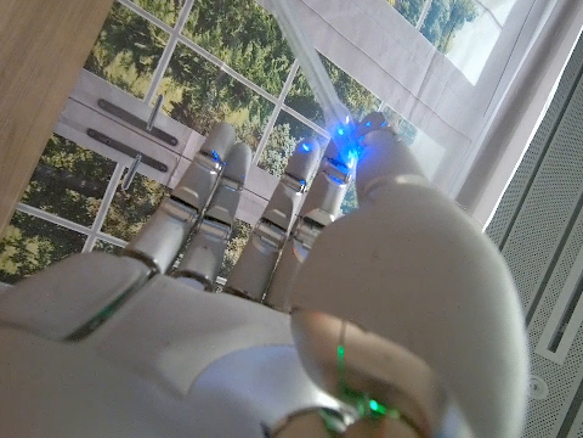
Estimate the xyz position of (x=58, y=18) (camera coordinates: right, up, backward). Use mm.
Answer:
(-269, 213, -308)

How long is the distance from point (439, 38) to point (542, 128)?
115.5 cm

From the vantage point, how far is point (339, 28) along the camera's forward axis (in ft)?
1.734

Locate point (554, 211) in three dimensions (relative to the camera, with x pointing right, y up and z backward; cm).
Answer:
(107.9, 2.8, -117.7)

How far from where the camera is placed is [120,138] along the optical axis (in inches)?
16.80

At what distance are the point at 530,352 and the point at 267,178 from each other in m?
1.197

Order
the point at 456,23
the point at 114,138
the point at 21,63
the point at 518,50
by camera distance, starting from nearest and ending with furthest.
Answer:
the point at 21,63 < the point at 114,138 < the point at 456,23 < the point at 518,50

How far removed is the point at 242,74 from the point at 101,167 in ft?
0.904

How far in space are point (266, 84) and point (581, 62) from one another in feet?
5.550

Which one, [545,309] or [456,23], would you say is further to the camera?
[545,309]

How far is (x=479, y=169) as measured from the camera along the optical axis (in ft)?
2.261

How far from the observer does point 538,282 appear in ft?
3.663

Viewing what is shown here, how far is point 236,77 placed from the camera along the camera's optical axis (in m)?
0.481

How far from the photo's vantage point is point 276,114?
51.2cm

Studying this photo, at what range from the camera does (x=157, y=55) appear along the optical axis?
17.01 inches

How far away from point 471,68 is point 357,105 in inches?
11.71

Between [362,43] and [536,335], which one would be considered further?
[536,335]

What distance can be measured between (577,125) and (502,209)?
1.372 feet

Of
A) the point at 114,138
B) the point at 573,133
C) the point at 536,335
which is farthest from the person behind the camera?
the point at 573,133

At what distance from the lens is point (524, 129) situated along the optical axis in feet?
2.256

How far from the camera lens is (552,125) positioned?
1332mm

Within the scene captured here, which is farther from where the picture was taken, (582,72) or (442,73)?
(582,72)

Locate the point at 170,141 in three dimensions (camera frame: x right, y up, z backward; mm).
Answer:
(-205, 120, -452)
